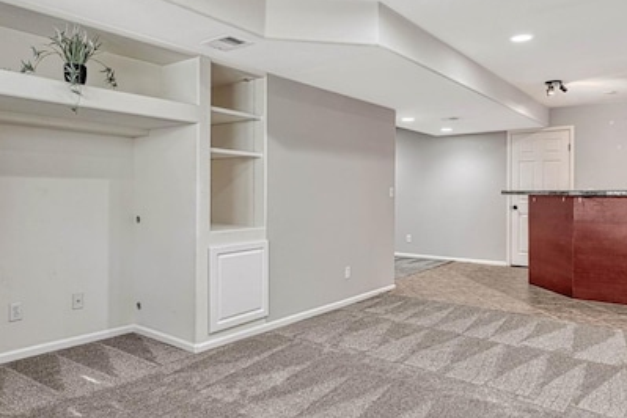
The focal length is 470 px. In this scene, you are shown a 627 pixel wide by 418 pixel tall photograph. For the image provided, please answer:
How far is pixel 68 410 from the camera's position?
271 centimetres

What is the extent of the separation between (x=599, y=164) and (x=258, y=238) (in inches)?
219

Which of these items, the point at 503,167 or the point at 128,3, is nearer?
the point at 128,3

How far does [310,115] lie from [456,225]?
4474 mm

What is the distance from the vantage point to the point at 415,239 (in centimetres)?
861

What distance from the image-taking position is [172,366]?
3368 millimetres

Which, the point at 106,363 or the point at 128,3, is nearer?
the point at 128,3

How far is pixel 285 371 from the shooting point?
3211mm

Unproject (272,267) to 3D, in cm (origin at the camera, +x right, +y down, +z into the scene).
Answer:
(-36, 53, 430)

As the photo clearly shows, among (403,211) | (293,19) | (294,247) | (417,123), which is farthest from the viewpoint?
(403,211)

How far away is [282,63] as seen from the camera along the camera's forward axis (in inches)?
152

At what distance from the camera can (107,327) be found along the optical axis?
13.3ft

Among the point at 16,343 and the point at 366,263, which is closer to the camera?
the point at 16,343

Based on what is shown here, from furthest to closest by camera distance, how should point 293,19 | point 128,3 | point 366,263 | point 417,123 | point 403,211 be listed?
1. point 403,211
2. point 417,123
3. point 366,263
4. point 293,19
5. point 128,3

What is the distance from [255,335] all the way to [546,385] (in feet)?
7.44

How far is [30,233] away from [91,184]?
0.58 m

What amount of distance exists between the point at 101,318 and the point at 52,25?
227cm

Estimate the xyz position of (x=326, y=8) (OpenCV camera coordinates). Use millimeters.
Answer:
(94, -1402, 3265)

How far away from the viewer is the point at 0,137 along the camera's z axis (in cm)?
341

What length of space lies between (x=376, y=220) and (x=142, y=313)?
2.73 meters

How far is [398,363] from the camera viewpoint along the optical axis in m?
3.28

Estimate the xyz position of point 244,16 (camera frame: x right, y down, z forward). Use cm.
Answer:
(-45, -126, 309)

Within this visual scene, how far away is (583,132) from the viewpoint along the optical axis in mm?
6944
